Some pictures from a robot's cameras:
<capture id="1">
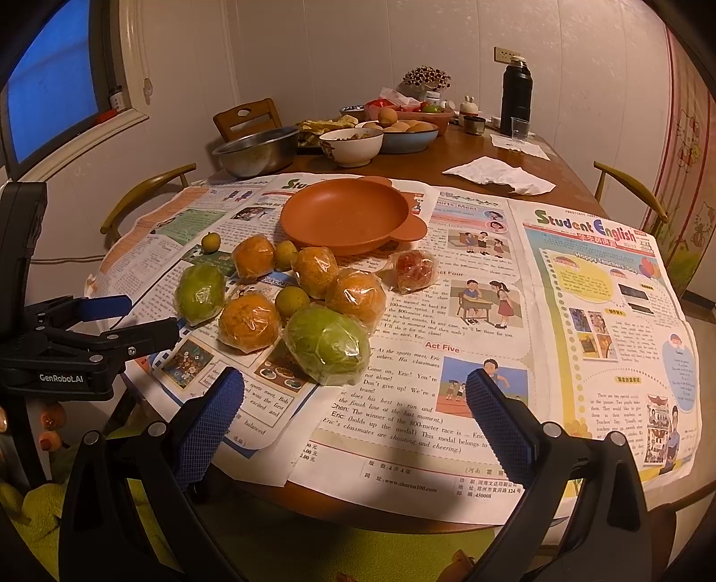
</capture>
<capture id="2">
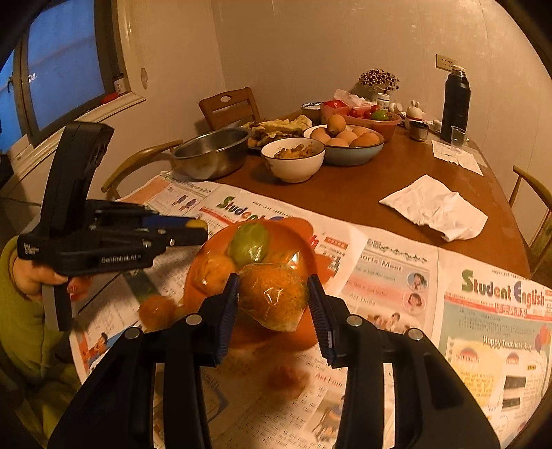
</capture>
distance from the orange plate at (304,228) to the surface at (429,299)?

16.5 cm

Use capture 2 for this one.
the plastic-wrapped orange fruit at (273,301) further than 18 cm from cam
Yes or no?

no

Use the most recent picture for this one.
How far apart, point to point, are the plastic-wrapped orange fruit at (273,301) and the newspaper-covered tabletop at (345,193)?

27.0 cm

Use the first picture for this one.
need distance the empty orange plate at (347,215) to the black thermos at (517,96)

78.5 cm

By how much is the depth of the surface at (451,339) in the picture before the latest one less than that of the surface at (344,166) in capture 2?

22.5 cm

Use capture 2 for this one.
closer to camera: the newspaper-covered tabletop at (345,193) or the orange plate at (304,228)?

the orange plate

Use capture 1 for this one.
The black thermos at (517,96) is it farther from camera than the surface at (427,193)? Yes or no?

yes

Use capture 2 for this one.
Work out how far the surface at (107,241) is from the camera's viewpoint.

11.7 cm

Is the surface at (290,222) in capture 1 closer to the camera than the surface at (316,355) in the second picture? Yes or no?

no

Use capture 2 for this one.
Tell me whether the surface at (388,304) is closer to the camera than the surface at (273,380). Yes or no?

no

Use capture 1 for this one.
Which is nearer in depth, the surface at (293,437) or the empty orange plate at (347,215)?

the surface at (293,437)

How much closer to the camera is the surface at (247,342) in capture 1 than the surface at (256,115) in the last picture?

106.2 cm

